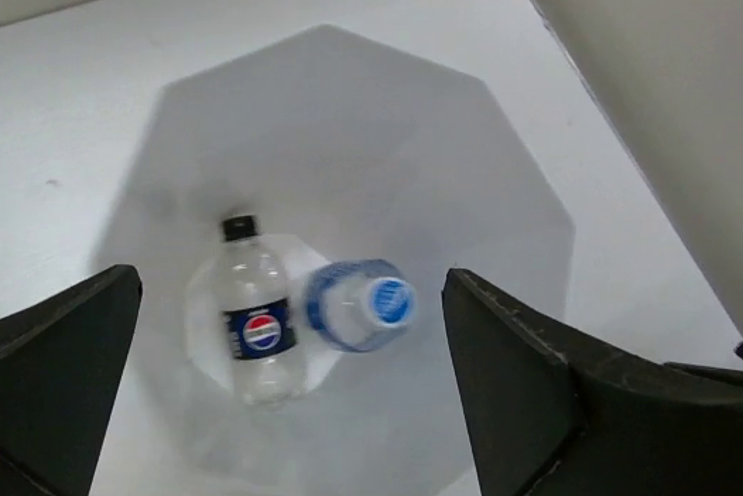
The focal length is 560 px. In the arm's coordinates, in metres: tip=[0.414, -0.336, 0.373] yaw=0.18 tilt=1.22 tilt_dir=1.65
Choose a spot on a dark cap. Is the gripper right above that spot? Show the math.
Dark cap: at (239, 226)
Going straight down, the gripper lands at: (203, 362)
Offset right in the picture ≈ 0.023 m
Offset up in the picture ≈ 0.114 m
Picture right, in the arm's axes = (cos(yaw), sin(yaw)) = (cos(0.18), sin(0.18)) = (0.984, 0.179)
Picture up, in the arm's axes = (-sin(yaw), cos(yaw)) = (-0.179, 0.984)
Move = offset right × picture right + offset up × picture up = 0.023 × (0.984, 0.179) + 0.114 × (-0.179, 0.984) = (0.002, 0.116) m
Target = tip + move = (0.414, -0.336) + (0.002, 0.116) = (0.416, -0.220) m
Length of the move = √(0.002² + 0.116²) = 0.116 m
Lined up (within 0.02 m)? 0.116 ≥ 0.02, so no
